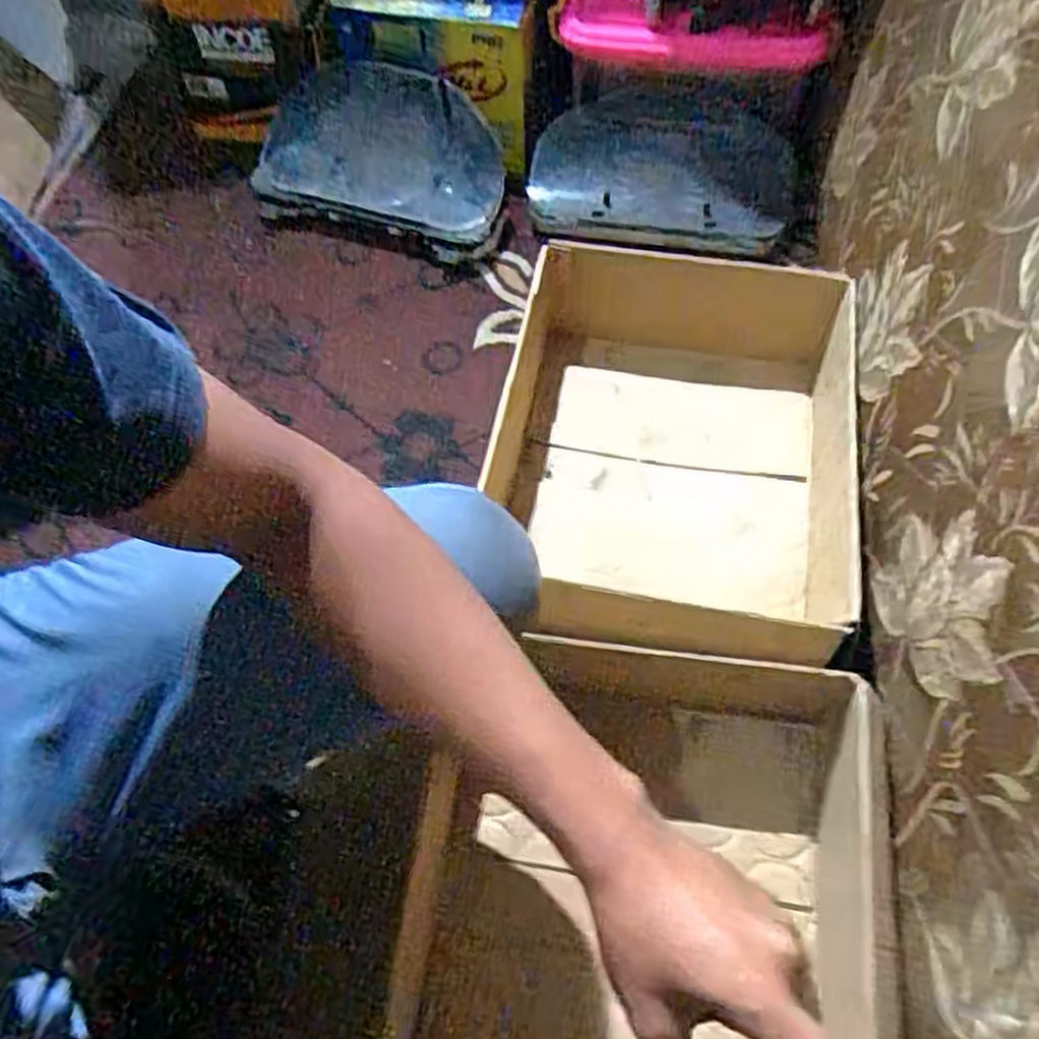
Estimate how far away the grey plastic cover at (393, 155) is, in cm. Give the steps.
Opposite edges: (269, 126), (505, 189)
True span ≈ 34.2 cm
Span in the image = √((505 - 269)² + (189 - 126)²) = 244 px
Focal length ≈ 780 px
Distance = focal length · true span / span in the image = 780 · 34.2 / 244 = 109.3 cm
